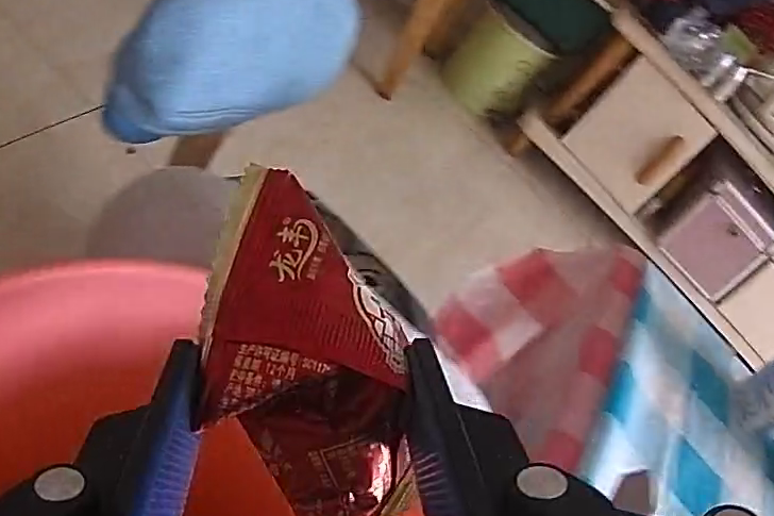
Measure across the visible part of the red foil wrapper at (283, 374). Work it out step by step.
Physical span ≈ 3.4 cm
Opposite edges: (203, 378), (404, 369)
Span in pixels = √((404 − 203)² + (378 − 369)²) = 201 px
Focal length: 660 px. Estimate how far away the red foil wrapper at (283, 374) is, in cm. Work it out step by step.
Distance from the camera = focal length × physical span / span in pixels = 660 × 3.4 / 201 = 11.2 cm
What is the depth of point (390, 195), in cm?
120.9
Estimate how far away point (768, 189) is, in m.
1.295
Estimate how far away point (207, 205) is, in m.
0.307
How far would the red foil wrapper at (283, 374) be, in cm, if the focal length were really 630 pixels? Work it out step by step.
Distance from the camera = focal length × physical span / span in pixels = 630 × 3.4 / 201 = 10.7 cm
